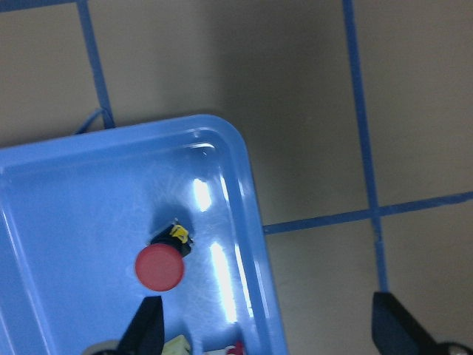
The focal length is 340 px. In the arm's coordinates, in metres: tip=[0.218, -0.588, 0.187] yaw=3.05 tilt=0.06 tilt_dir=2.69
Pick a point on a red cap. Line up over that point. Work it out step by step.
Red cap: pixel (158, 264)
Where the gripper would land: (244, 219)
Offset right in the image: about -0.071 m
Offset up in the image: about -0.023 m
Image right, in the arm's axes = (cos(yaw), sin(yaw)) = (cos(3.05), sin(3.05)) = (-0.996, 0.091)
Image up, in the arm's axes = (-sin(yaw), cos(yaw)) = (-0.091, -0.996)
Move = offset right * image right + offset up * image up = -0.071 * (-0.996, 0.091) + (-0.023) * (-0.091, -0.996) = (0.073, 0.016) m
New position = tip + move = (0.218, -0.588) + (0.073, 0.016) = (0.291, -0.572) m
Distance to move = sqrt(0.073^2 + 0.016^2) = 0.075 m
Lined up to begin with (within 0.02 m)? 0.075 >= 0.02, so no
